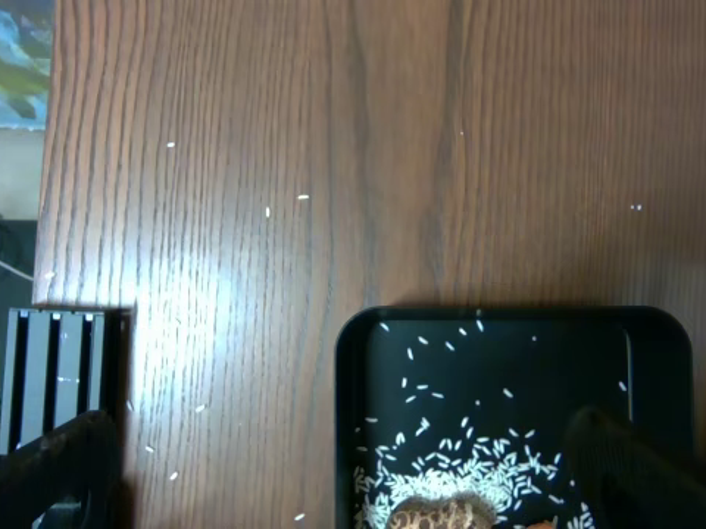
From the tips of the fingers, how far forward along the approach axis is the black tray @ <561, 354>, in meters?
0.163 m or so.
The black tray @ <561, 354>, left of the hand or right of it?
Right.
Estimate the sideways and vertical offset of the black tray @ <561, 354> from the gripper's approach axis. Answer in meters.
It's 0.132 m to the right and 0.102 m down.
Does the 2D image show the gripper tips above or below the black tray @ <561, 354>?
In the 2D image, the gripper tips are below the black tray @ <561, 354>.
